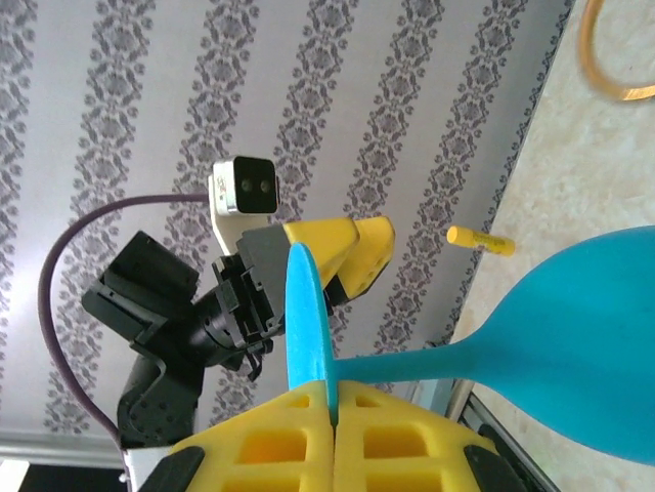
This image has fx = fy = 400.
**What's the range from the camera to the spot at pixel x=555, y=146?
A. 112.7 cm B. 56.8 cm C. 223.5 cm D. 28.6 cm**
B

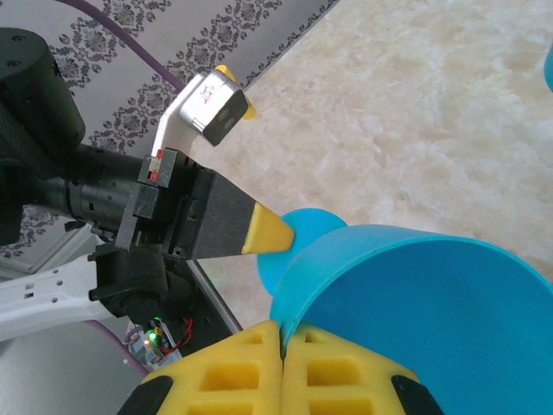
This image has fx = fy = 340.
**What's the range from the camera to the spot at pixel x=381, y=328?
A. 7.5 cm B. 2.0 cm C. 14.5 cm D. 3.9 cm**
C

